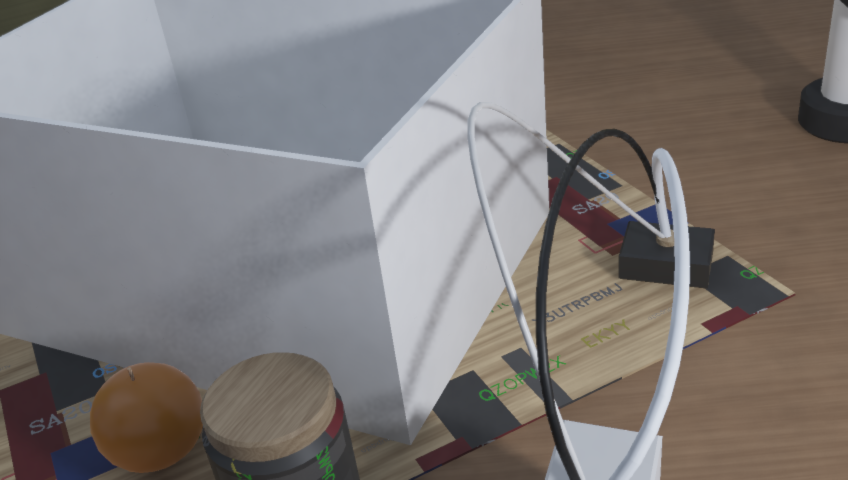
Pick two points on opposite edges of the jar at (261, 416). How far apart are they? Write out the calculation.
Physical size ≈ 8.1 cm
Edges: (201, 416), (345, 416)
Size in pixels = 345 - 201 = 144 px
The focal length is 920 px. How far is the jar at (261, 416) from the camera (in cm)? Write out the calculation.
Distance from the camera = focal length · physical size / size in pixels = 920 · 8.1 / 144 = 51.8 cm
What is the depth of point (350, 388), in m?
0.624
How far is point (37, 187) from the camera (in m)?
0.646
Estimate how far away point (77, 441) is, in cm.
67.0
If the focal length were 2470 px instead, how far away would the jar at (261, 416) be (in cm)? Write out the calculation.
Distance from the camera = focal length · physical size / size in pixels = 2470 · 8.1 / 144 = 138.9 cm
